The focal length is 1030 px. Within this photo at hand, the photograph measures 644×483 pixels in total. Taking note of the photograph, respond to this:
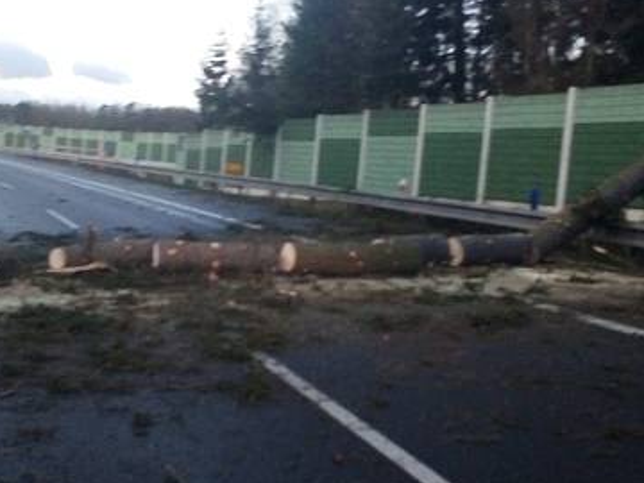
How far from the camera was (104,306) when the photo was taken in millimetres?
10472

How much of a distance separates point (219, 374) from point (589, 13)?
23946 mm

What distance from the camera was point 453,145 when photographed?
964 inches

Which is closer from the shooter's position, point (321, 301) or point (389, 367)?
point (389, 367)

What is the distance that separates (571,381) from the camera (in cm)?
741

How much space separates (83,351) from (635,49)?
2337 centimetres

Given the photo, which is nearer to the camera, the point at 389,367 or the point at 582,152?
the point at 389,367

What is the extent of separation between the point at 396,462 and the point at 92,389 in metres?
2.54

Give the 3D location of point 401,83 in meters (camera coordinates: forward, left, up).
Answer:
(42.03, -3.24, 6.44)

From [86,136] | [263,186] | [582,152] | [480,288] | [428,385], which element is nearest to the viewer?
[428,385]

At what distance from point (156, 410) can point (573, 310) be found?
5542 mm

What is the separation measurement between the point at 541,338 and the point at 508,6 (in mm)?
25053

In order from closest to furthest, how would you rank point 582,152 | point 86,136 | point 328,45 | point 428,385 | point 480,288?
point 428,385
point 480,288
point 582,152
point 328,45
point 86,136

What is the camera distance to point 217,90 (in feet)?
160

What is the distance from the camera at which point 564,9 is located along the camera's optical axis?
30.0 m

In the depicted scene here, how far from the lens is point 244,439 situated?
5.91 metres

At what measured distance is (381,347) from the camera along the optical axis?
28.5 feet

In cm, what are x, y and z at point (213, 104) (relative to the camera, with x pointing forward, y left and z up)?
(4889, 515, 650)

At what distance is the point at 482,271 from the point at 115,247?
471 cm

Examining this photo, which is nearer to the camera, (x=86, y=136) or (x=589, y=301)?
(x=589, y=301)

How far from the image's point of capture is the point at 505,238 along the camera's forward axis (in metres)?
13.4

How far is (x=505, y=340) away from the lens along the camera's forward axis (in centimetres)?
900

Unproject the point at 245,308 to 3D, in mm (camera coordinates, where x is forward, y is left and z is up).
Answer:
(10489, 780, -690)
